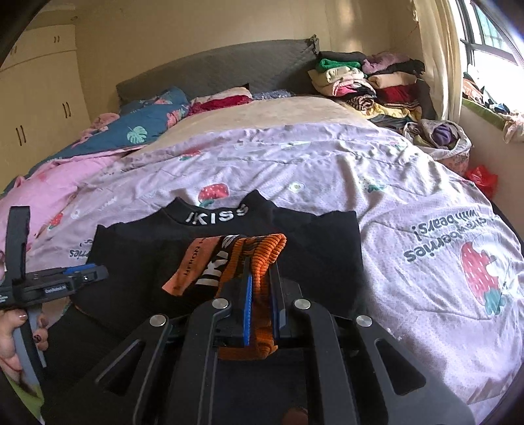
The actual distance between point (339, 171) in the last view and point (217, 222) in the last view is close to 23.9 centimeters.
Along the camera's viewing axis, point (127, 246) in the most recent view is 24.8 centimeters out.
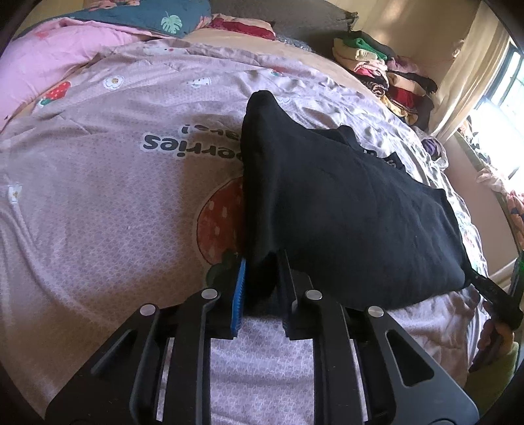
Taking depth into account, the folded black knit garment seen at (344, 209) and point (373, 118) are 47.8 centimeters apart.
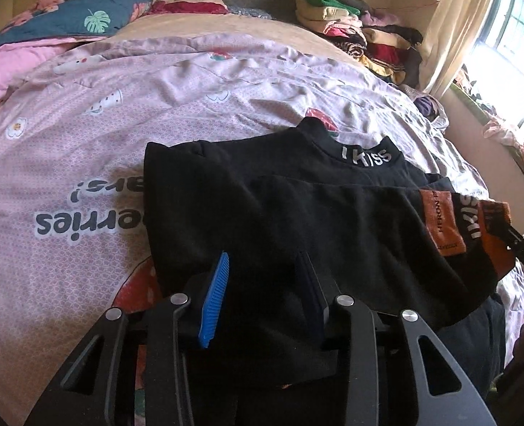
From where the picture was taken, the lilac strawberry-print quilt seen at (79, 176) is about 13.3 centimeters away.
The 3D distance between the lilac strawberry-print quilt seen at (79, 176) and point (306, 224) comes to 18.2 centimeters.
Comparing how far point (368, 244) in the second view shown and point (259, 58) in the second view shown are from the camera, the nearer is point (368, 244) in the second view shown.
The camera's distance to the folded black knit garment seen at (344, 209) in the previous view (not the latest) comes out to 16.0 centimeters.
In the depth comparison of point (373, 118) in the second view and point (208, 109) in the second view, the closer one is point (208, 109) in the second view.
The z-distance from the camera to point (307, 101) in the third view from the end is 114.9 centimeters.
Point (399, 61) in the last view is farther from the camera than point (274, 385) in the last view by 109.0 centimeters.
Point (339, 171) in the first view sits 35.1 centimeters from the camera.
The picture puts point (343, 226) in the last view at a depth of 15.7 centimeters.
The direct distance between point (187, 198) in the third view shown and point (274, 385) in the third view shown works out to 12.2 centimeters.
